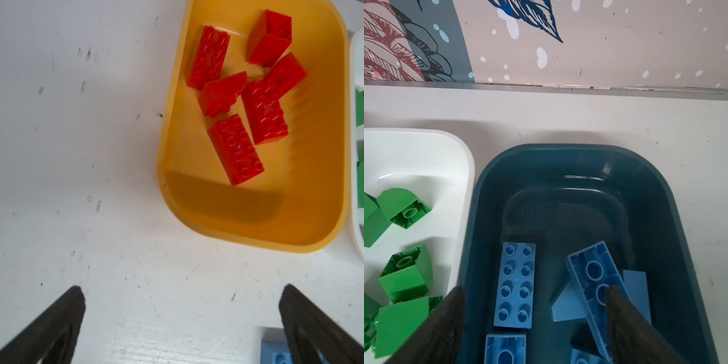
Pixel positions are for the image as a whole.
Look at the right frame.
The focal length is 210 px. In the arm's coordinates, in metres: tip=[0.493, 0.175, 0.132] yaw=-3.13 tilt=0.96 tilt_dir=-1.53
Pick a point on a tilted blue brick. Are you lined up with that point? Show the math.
Tilted blue brick: pixel (594, 270)
Going straight down, the gripper lands at: (538, 296)
Offset right in the picture ≈ 0.043 m
Offset up in the picture ≈ 0.016 m
Picture right, in the arm's axes = (cos(yaw), sin(yaw)) = (cos(-3.13), sin(-3.13)) = (-1.000, -0.012)
Picture up, in the arm's axes = (-sin(yaw), cos(yaw)) = (0.012, -1.000)
Move = offset right × picture right + offset up × picture up = 0.043 × (-1.000, -0.012) + 0.016 × (0.012, -1.000) = (-0.043, -0.017) m
Goal = tip + move = (0.493, 0.175) + (-0.043, -0.017) = (0.450, 0.158) m
Length of the move = √((-0.043)² + (-0.017)²) = 0.046 m
Lined up (within 0.02 m)? 0.046 ≥ 0.02, so no
